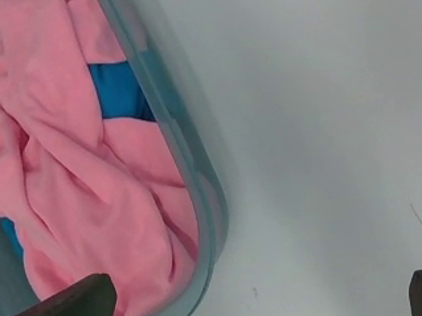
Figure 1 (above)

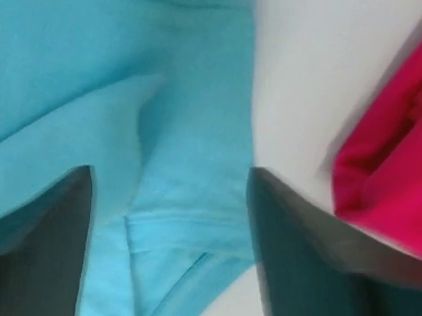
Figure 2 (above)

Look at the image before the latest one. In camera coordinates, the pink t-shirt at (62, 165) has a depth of 0.377 metres.
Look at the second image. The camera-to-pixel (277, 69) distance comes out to 0.205 metres.
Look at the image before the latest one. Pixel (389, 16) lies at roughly 0.321 metres from the camera.
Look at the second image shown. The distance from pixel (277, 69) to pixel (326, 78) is 0.024 metres.
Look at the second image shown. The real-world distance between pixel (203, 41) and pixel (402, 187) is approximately 0.112 metres.
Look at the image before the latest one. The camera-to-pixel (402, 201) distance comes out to 0.324 metres.
